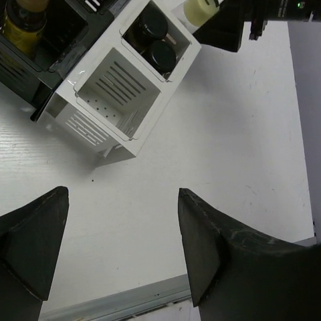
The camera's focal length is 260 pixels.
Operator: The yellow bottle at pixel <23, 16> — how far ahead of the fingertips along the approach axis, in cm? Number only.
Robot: 17.0
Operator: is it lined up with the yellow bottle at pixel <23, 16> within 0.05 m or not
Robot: No
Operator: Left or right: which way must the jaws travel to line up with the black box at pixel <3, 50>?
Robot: left
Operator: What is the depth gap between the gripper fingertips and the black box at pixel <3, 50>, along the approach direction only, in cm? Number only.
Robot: 14.8
